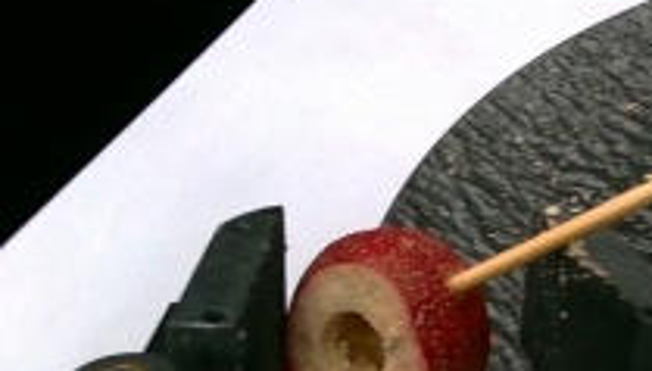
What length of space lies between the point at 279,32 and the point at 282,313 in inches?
14.53

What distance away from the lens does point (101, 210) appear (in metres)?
0.42

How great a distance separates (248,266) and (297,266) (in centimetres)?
19.5

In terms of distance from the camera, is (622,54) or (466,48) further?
(466,48)

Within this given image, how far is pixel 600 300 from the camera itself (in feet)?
0.25

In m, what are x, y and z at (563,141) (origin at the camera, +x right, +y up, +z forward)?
(0.077, 0.014, 0.218)

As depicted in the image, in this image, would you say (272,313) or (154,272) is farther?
(154,272)

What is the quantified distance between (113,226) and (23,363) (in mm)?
90

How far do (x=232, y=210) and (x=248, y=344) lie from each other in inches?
10.50

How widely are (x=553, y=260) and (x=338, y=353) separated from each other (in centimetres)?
3.3

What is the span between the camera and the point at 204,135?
1.357 feet

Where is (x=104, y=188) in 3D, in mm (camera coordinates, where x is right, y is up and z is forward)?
(-141, -3, 442)

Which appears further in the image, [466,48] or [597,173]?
[466,48]

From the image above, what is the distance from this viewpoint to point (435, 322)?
0.09 m

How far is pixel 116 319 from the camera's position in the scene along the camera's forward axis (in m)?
0.34

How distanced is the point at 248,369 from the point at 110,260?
12.66 inches

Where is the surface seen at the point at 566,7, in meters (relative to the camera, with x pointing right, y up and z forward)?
(0.105, 0.078, 0.296)

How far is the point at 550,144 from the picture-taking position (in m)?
0.22

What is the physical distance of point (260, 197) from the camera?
1.102 feet

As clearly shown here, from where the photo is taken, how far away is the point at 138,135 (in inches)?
18.26

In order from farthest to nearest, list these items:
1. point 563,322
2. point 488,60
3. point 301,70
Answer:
point 301,70 → point 488,60 → point 563,322

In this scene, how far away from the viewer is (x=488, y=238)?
0.693ft

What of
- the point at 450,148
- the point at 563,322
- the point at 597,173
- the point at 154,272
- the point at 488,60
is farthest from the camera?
the point at 154,272
